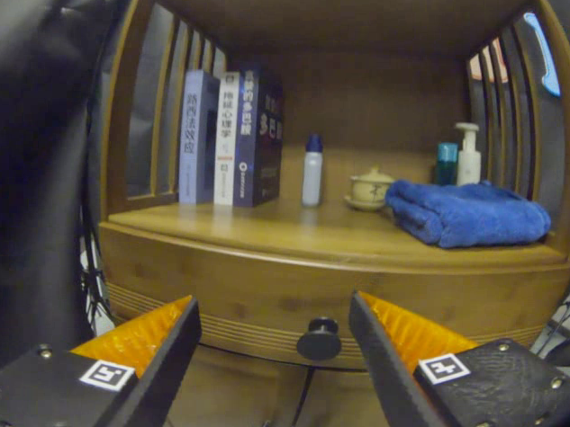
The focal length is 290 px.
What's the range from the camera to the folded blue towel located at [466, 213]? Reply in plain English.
I'd estimate 9.8 inches.
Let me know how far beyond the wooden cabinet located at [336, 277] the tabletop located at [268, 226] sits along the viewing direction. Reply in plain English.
Something like 3.7 inches.
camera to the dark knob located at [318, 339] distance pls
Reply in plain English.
Roughly 8.5 inches from the viewpoint.
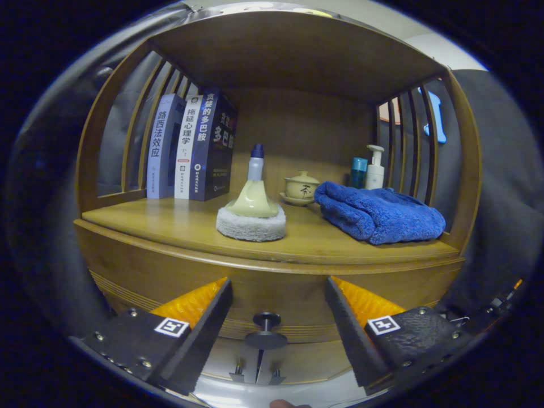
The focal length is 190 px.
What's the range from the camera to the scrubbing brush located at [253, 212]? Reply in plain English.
I'd estimate 7.0 inches.
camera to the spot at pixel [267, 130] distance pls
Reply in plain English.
Roughly 18.3 inches from the viewpoint.
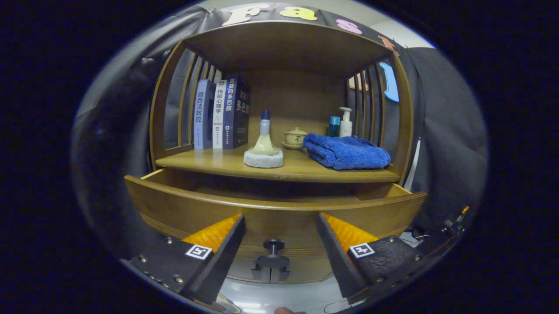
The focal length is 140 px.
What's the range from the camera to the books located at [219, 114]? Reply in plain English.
I'd estimate 14.7 inches.
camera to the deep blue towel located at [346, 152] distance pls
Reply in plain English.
Roughly 9.6 inches from the viewpoint.
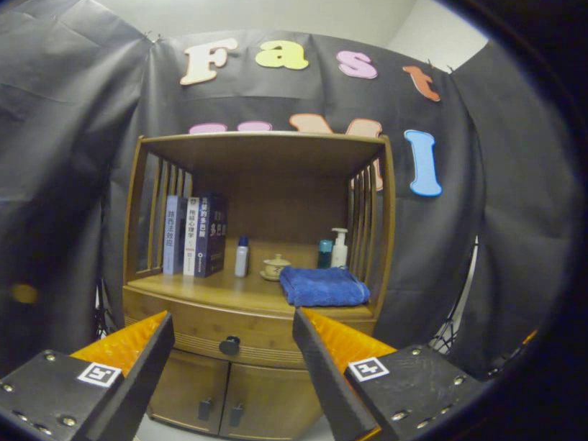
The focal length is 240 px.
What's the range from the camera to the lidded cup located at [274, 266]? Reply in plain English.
I'd estimate 25.1 inches.
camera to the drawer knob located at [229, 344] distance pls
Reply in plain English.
Roughly 13.8 inches from the viewpoint.
